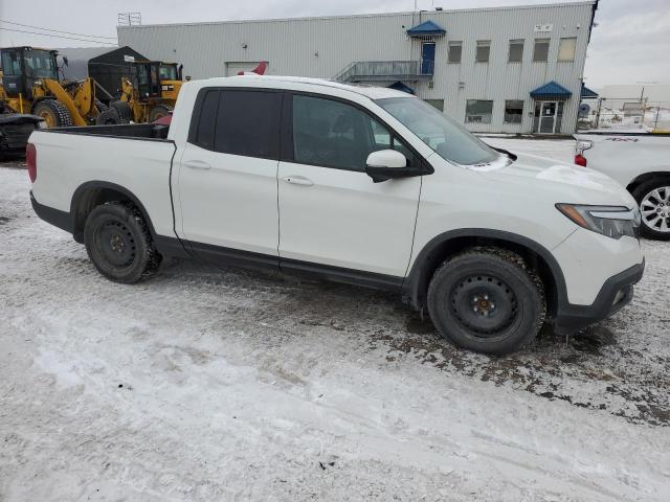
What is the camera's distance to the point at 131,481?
7.95ft

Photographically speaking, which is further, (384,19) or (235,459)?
(384,19)

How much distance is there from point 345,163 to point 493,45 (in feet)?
109

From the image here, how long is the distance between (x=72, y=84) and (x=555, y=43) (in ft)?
91.2

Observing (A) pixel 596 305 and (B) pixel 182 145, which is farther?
(B) pixel 182 145

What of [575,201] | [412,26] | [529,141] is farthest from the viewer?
[412,26]

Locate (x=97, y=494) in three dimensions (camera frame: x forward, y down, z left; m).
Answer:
(2.34, 1.14, 1.11)

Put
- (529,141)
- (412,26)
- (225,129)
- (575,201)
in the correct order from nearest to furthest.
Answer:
1. (575,201)
2. (225,129)
3. (529,141)
4. (412,26)

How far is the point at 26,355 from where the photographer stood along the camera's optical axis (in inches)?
139

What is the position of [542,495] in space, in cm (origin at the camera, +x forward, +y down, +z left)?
(239, 117, -99)

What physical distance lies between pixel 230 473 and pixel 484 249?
7.28 feet

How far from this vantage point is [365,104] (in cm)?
376

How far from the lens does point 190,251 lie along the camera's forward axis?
4473 millimetres

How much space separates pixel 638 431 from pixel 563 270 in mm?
1027

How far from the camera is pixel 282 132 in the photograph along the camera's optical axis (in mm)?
3965

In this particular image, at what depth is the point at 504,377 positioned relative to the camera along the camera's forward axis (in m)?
3.39

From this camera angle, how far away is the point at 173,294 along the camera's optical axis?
4695 millimetres

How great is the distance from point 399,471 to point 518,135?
3297cm

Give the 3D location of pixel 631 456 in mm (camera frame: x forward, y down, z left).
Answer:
(2633, 1083, -1563)

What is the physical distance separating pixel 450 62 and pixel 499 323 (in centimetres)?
3371

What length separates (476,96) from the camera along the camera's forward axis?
111 ft

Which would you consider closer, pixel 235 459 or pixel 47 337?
pixel 235 459

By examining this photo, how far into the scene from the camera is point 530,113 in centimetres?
3297
